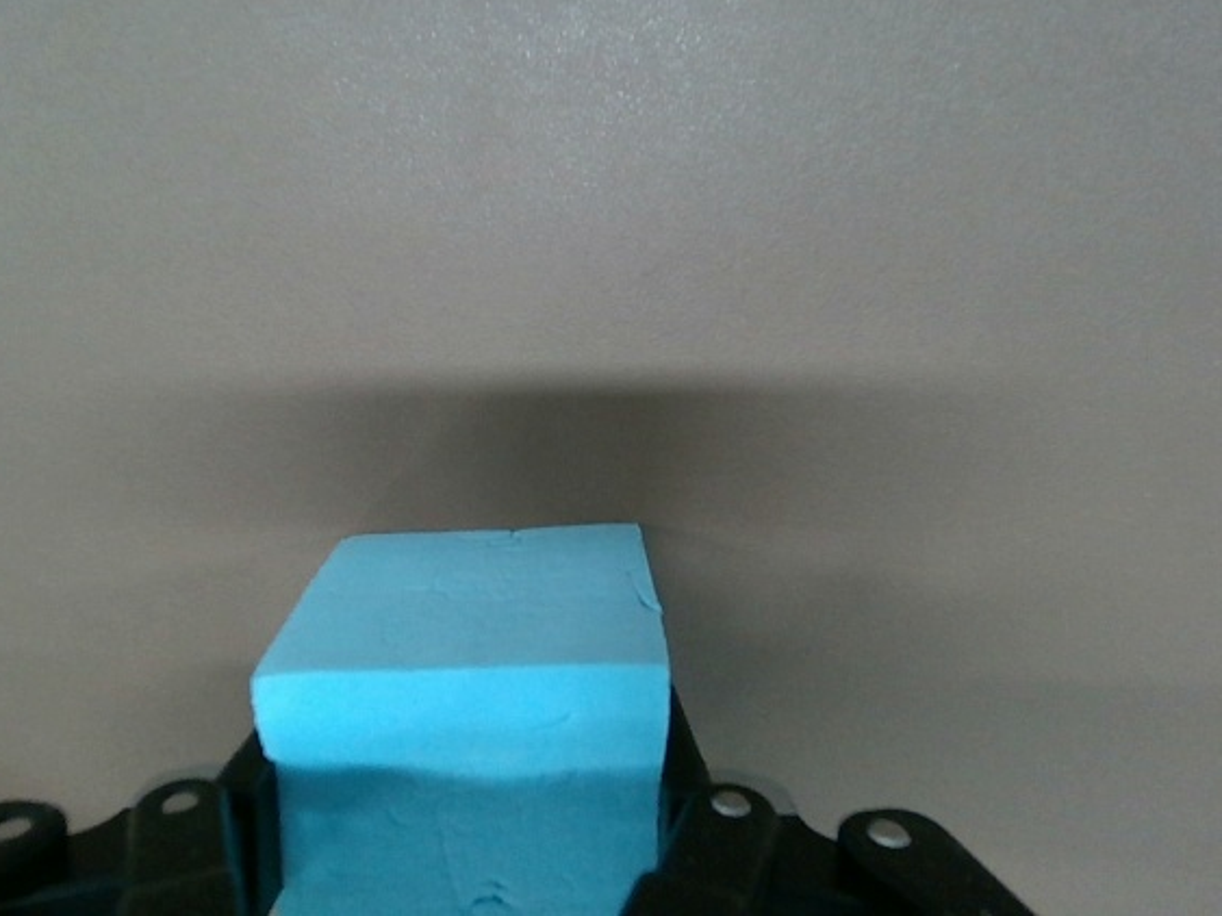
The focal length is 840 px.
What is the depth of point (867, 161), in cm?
15.7
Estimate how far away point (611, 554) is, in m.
0.160
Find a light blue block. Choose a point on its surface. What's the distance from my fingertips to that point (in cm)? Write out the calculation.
Where the fingertips would meet: pixel (481, 722), depth: about 16.4 cm
Light blue block: pixel (463, 687), depth: about 12.3 cm
Ahead = object depth - fingertip depth = 12.3 - 16.4 = -4.1 cm
Right of the fingertips: about 0.0 cm
Down from the fingertips: about -2.1 cm
Straight-line distance = sqrt(ahead^2 + right^2 + down^2) = sqrt((-4.1)^2 + 0.0^2 + (-2.1)^2) = 4.6 cm
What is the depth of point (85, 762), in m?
0.192
